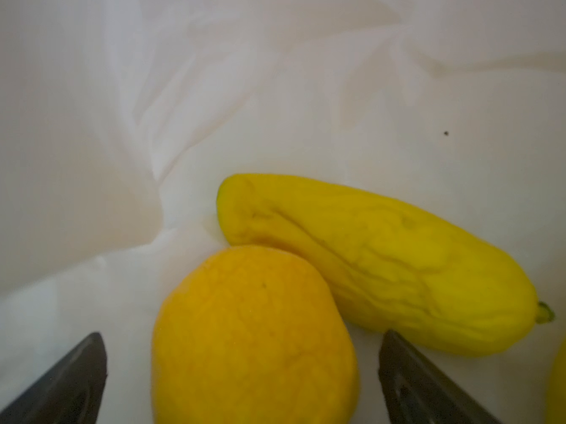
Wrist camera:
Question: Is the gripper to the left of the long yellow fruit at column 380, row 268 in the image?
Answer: Yes.

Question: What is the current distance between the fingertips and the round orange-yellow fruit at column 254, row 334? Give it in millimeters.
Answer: 13 mm in a straight line.

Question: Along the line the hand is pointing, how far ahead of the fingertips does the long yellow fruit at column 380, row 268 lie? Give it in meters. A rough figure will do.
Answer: 0.02 m ahead.

